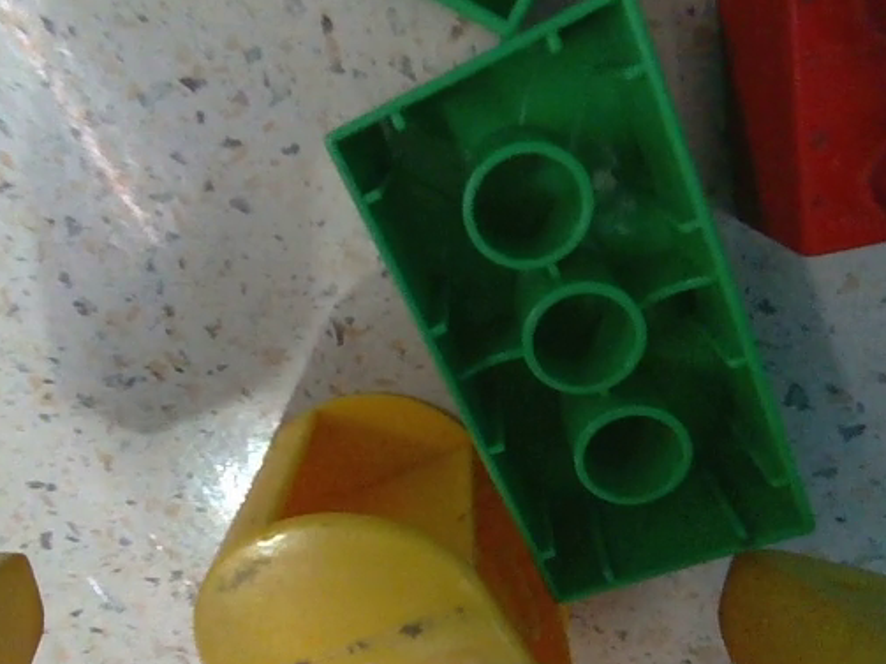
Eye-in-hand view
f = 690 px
Looking at a see-through print of this image from behind, is the red brick at <832, 71> to the left or right of the upturned green brick at <578, 289>?
Answer: left
If the image were flipped horizontally, which would be further left, the red brick at <832, 71> or the upturned green brick at <578, 289>?
Answer: the red brick
Which of the red brick at <832, 71> or the upturned green brick at <578, 289> survives longer if the picture is cropped downward from its top?
Answer: the upturned green brick
